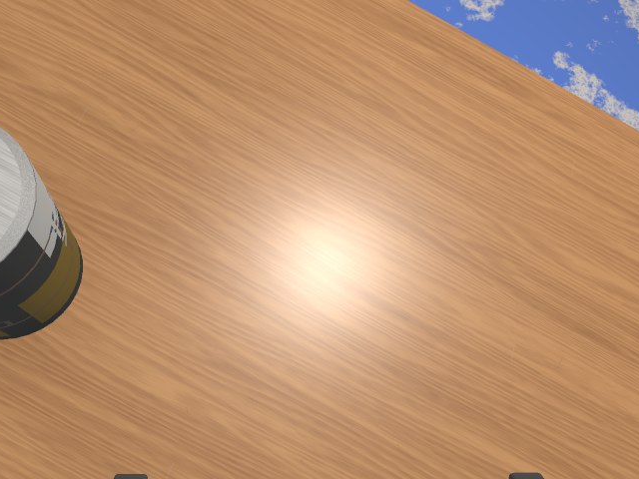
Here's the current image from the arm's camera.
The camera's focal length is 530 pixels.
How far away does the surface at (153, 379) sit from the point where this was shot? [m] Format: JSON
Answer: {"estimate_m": 0.286}
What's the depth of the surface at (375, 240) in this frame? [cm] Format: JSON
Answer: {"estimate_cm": 34.5}
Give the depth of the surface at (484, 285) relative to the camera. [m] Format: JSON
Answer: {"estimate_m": 0.353}
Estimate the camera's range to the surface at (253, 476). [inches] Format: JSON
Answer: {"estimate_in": 11.1}
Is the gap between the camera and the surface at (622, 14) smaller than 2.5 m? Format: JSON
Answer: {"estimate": true}
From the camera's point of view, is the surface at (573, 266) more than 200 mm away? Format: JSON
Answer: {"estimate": true}
